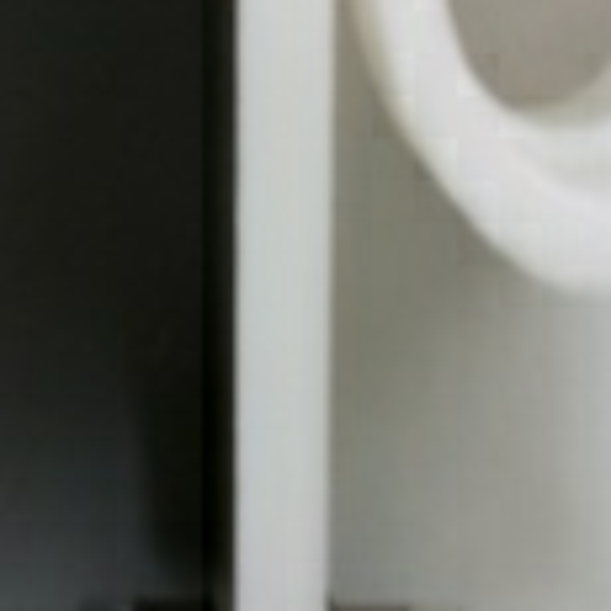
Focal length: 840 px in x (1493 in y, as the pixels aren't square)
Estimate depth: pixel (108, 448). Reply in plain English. In this image, the depth of pixel (108, 448) is roughly 3.8 in.
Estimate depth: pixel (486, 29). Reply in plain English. In this image, the depth of pixel (486, 29) is roughly 3.0 in.
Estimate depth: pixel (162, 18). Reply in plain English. In this image, the depth of pixel (162, 18) is roughly 3.6 in.
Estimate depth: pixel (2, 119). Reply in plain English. In this image, the depth of pixel (2, 119) is roughly 3.6 in.
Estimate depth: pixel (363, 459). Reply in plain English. In this image, the depth of pixel (363, 459) is roughly 3.2 in.
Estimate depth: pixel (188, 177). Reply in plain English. In this image, the depth of pixel (188, 177) is roughly 3.7 in.
